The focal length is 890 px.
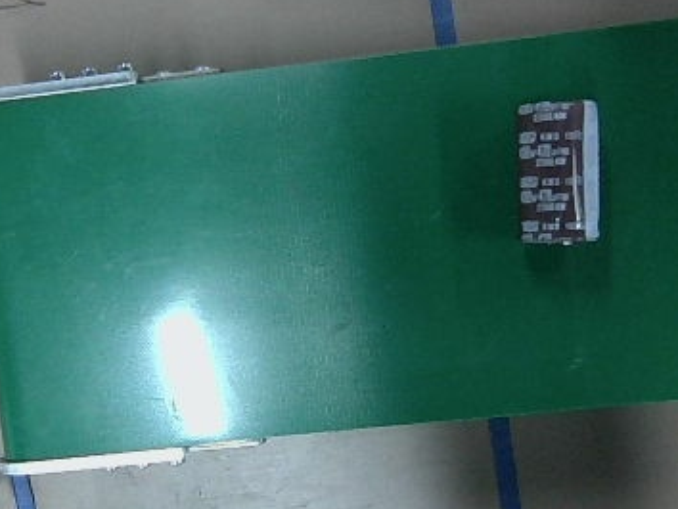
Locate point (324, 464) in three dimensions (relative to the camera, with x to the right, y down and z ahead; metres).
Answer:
(-0.007, 0.105, 0.439)

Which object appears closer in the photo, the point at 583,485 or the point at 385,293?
the point at 385,293

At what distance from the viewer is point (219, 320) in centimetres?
37.2

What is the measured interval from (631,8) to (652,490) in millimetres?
232

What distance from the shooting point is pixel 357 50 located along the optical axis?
428 mm

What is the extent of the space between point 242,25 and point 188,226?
11.6cm

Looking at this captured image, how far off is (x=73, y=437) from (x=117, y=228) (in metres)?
0.092

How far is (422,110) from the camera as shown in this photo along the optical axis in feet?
1.198

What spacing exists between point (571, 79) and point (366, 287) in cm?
11.8

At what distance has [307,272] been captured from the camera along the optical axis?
0.370m

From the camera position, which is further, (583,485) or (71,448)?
(583,485)

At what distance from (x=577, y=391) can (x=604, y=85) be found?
0.412ft

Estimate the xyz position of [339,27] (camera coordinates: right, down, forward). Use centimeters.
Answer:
(0.0, -10.8, 42.8)

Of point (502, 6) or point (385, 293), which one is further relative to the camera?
point (502, 6)

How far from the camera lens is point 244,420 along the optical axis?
0.373 m

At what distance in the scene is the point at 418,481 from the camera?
0.437 meters

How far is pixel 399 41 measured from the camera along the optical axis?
1.401 ft

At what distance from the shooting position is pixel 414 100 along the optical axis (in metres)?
0.365

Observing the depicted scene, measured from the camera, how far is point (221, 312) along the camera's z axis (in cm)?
37.1

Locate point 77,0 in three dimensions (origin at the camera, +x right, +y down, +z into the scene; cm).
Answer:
(-12.7, -12.3, 43.2)

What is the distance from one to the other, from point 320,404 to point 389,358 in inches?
1.38
